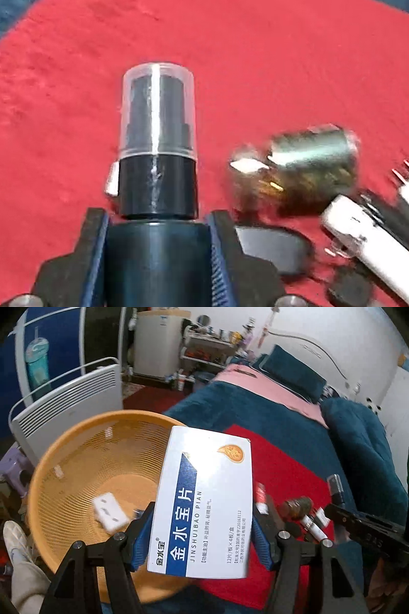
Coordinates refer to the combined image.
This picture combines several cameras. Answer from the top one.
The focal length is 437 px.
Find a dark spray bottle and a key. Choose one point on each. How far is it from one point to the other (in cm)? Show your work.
Dark spray bottle: at (155, 273), depth ≈ 10.0 cm
Key: at (355, 296), depth ≈ 22.8 cm
Gap in the image plane ≈ 14.1 cm
Depth gap = 22.8 − 10.0 = 12.8 cm
Distance = √(gap in the image plane² + depth gap²) = √(14.1² + 12.8²) = 19.0 cm
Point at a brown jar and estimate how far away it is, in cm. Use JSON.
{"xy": [309, 177], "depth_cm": 24.3}
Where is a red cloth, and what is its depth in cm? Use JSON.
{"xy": [230, 10], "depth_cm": 35.3}
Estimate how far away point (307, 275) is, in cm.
24.3
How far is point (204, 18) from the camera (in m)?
0.35
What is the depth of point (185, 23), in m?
0.35
